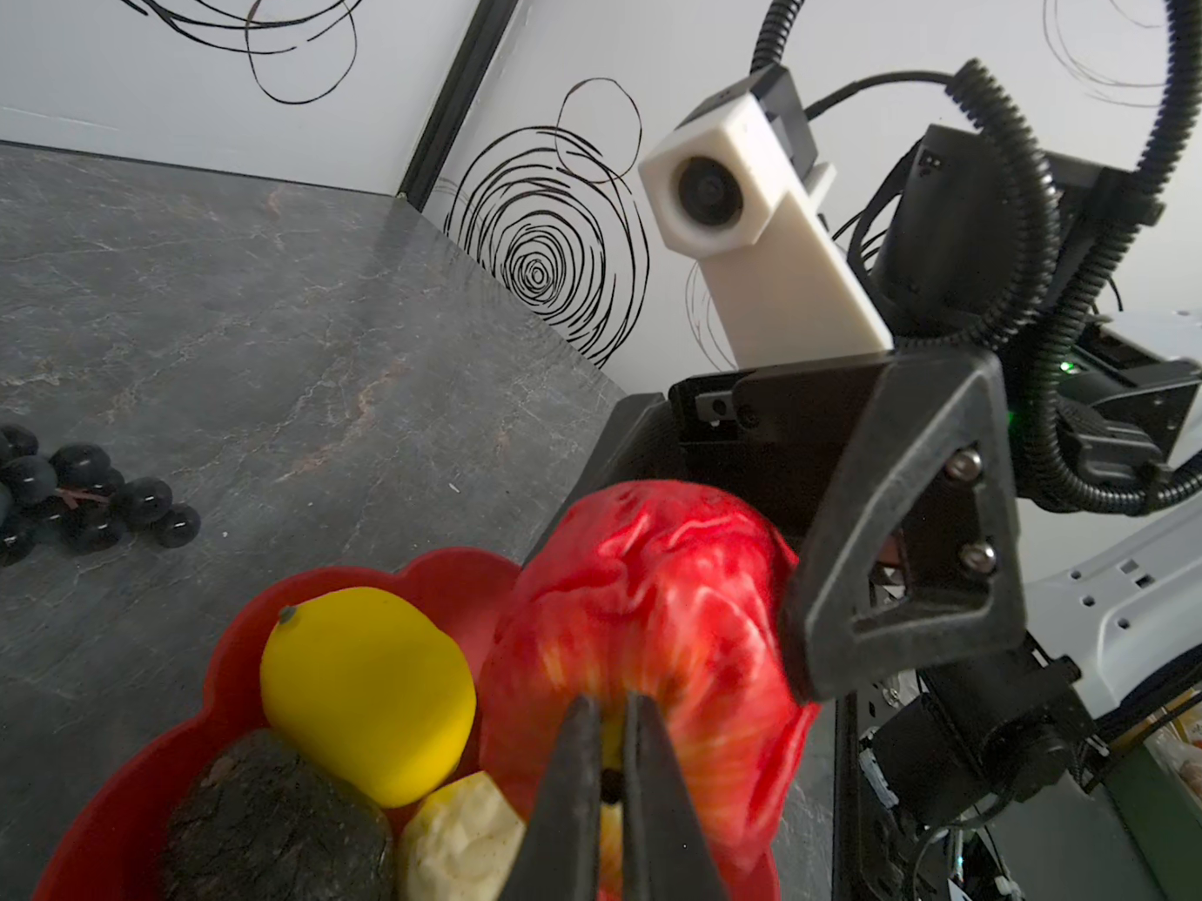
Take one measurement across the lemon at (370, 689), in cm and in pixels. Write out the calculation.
Physical span ~ 8.0 cm
Edge pixels: (278, 622), (461, 756)
Span in pixels = sqrt((461 - 278)**2 + (756 - 622)**2) = 227 px
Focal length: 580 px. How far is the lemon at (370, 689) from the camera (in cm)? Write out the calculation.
Depth = focal length * physical span / span in pixels = 580 * 8.0 / 227 = 20.4 cm
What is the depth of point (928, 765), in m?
0.39
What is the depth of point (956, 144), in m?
0.20
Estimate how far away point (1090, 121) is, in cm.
56.8
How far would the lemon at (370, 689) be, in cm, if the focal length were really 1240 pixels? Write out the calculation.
Depth = focal length * physical span / span in pixels = 1240 * 8.0 / 227 = 43.7 cm
